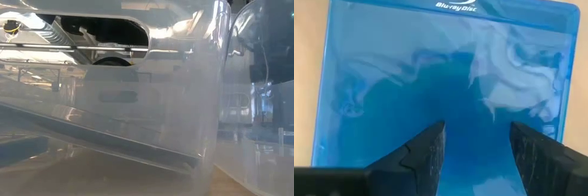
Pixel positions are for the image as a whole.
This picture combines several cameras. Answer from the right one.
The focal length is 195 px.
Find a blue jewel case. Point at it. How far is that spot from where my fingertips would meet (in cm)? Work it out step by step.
Where the fingertips would meet: pixel (477, 134), depth ≈ 10.9 cm
Blue jewel case: pixel (447, 83), depth ≈ 10.3 cm
Ahead = object depth - fingertip depth = 10.3 - 10.9 = -0.6 cm
Right of the fingertips ≈ -1.7 cm
Down from the fingertips ≈ -2.8 cm
Total distance = sqrt(ahead^2 + right^2 + down^2) = sqrt((-0.6)^2 + (-1.7)^2 + (-2.8)^2) = 3.3 cm
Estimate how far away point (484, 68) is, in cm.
10.4
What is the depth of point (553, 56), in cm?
10.3
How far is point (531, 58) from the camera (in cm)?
10.4
